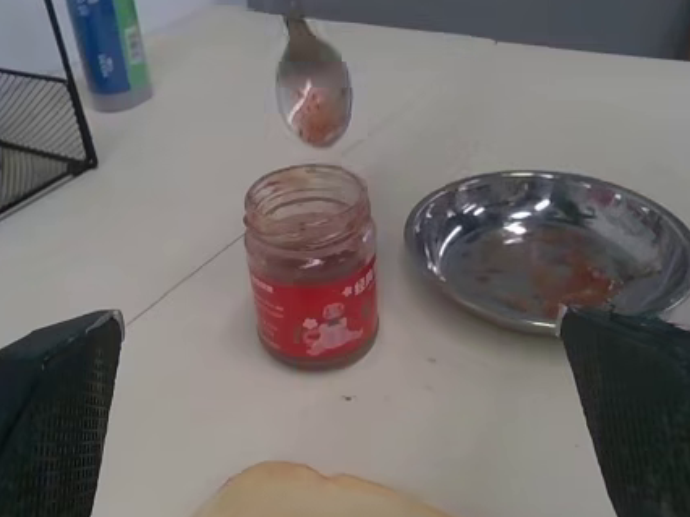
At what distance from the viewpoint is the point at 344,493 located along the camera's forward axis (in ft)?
0.747

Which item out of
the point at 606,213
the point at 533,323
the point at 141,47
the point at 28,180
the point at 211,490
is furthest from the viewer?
the point at 141,47

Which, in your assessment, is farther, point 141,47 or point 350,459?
point 141,47

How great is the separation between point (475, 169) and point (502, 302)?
149 millimetres

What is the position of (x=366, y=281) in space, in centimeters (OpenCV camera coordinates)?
(0.9, 1.0, 27.5)

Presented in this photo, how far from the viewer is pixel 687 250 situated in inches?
12.42

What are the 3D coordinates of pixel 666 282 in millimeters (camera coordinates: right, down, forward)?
(149, 12, 309)

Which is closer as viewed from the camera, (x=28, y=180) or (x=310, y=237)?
(x=310, y=237)

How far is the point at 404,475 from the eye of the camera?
0.245m

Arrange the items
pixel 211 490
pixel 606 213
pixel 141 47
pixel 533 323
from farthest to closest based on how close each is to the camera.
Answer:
1. pixel 141 47
2. pixel 606 213
3. pixel 533 323
4. pixel 211 490

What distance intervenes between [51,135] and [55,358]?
52.2cm

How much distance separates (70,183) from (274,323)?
0.262 m

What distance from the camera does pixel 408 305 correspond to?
328mm

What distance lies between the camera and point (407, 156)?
0.467 meters

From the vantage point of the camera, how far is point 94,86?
570mm

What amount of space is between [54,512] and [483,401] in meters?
0.227

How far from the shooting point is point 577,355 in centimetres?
9.5

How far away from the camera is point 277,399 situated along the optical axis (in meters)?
0.279

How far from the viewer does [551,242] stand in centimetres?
35.7

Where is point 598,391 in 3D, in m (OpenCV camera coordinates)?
(0.034, 0.018, 0.090)

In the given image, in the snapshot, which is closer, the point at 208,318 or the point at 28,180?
the point at 208,318

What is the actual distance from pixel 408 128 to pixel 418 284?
203mm

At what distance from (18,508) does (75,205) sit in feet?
1.336
